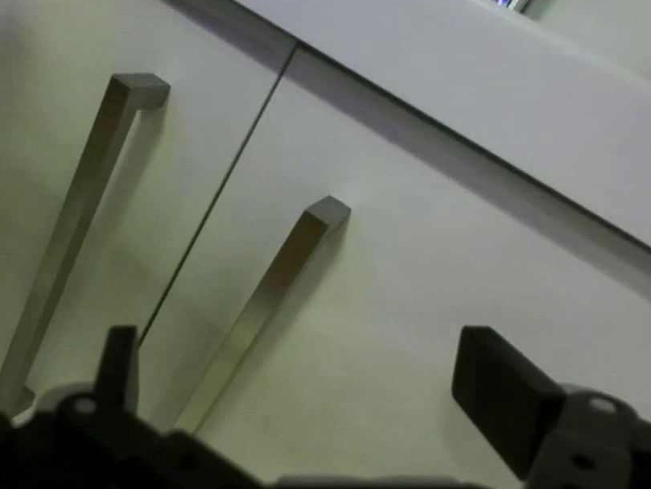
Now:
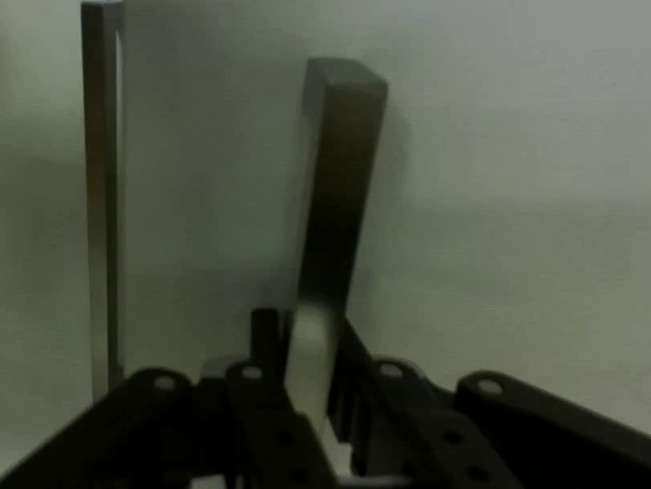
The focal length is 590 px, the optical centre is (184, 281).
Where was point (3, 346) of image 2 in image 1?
out of view
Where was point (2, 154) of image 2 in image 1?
out of view
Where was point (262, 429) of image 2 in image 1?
on the gripper
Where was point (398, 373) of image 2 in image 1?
on the gripper
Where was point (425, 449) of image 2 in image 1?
on the gripper
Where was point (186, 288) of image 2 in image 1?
hidden
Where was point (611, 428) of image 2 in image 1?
on the gripper
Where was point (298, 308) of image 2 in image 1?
moved
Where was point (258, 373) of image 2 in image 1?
on the gripper
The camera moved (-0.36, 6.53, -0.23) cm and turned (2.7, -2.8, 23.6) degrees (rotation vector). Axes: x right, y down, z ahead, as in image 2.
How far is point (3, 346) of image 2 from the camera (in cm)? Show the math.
In image 1: out of view, so can't triangulate
Depth ≈ 45.5 cm
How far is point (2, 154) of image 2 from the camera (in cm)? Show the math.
In image 1: out of view, so can't triangulate
Depth ≈ 36.8 cm
